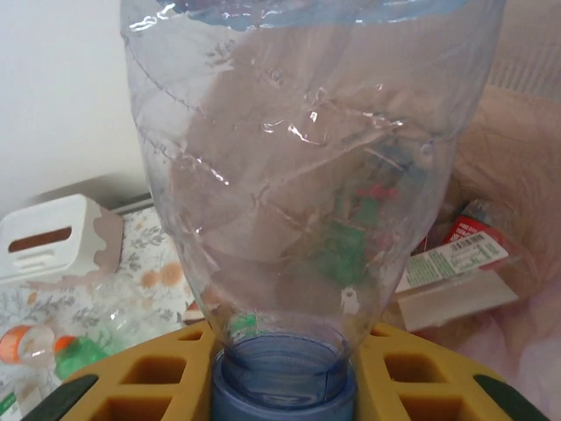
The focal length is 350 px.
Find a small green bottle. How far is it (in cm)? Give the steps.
Position in the image: (74, 353)
Opposite edges: (55, 362), (93, 341)
Size in pixels = √((93 - 55)² + (362 - 341)²) = 43 px
Real size ≈ 6.0 cm
Depth = focal length × real size / size in pixels = 350 × 6.0 / 43 = 48.8 cm
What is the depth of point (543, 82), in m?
0.22
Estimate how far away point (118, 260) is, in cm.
57.3
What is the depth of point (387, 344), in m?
0.07
